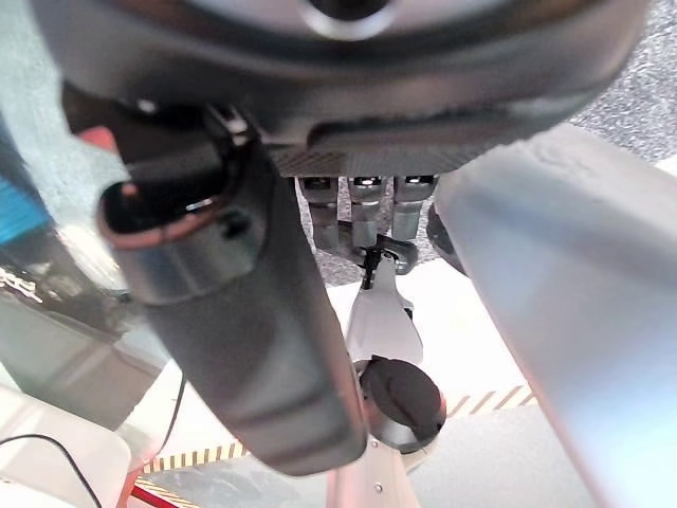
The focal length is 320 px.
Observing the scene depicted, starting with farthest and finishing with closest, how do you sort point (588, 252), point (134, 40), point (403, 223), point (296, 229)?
point (403, 223) → point (588, 252) → point (296, 229) → point (134, 40)

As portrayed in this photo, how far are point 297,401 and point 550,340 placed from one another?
3.19 inches

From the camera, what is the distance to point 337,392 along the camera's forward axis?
0.281 feet

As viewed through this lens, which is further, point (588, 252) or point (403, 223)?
point (403, 223)

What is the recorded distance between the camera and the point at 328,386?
3.24 inches

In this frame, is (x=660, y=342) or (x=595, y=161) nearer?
(x=660, y=342)

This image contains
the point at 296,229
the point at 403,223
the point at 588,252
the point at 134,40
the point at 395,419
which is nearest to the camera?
the point at 134,40

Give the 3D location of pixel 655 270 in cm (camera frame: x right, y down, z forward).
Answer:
(9.2, 0.2, 9.1)

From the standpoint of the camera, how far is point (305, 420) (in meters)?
0.082

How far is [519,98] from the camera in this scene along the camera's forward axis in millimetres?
51

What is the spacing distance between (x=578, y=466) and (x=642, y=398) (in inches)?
1.09

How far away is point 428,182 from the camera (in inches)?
4.50

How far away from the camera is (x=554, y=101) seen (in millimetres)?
52

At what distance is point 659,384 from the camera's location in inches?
3.09

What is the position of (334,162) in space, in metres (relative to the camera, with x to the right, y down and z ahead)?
(0.000, -0.024, 0.076)

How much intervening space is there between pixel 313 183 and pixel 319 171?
45mm

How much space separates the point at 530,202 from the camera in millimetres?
122

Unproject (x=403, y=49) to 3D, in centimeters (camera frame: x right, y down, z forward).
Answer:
(0.9, -3.0, 4.5)

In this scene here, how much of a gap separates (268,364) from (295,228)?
3.1 centimetres

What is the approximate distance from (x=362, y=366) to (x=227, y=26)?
33.4 cm

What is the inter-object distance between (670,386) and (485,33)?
9.3cm

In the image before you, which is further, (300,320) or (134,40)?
(300,320)

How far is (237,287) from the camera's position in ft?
0.202
